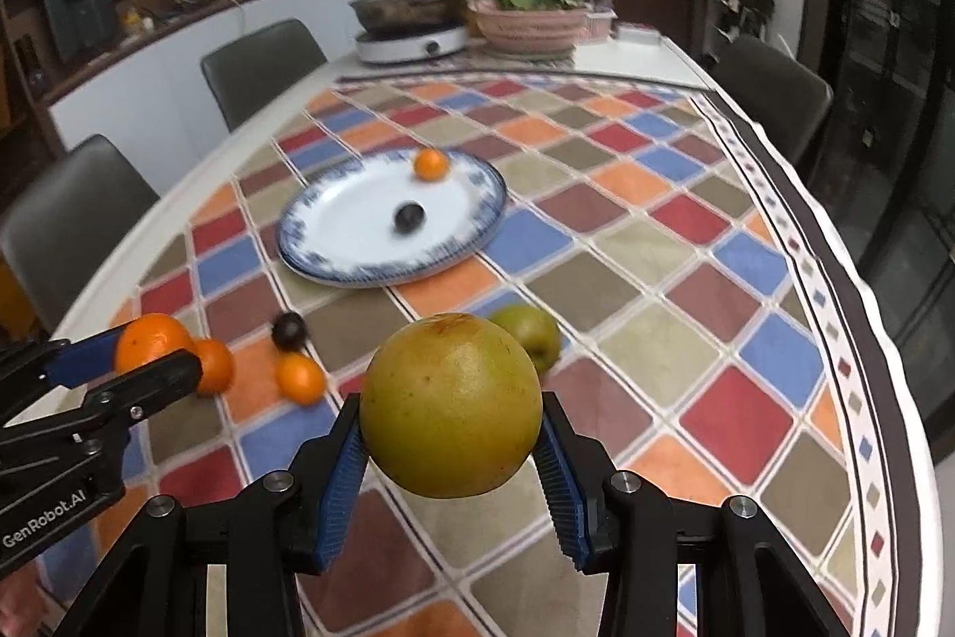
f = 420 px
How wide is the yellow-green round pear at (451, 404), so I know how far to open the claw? Roughly 0.043 metres.
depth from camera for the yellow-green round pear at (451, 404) It's about 0.086 metres away.
